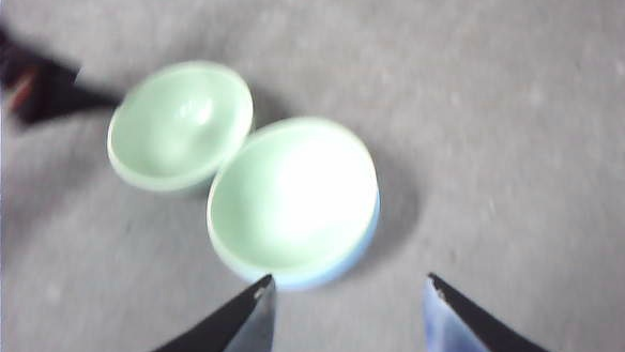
The top green bowl near [182, 124] - right of the hand or not?
no
Along the gripper's pointing direction, would the top green bowl near [182, 124] lie beyond a 270 mm advance?
yes
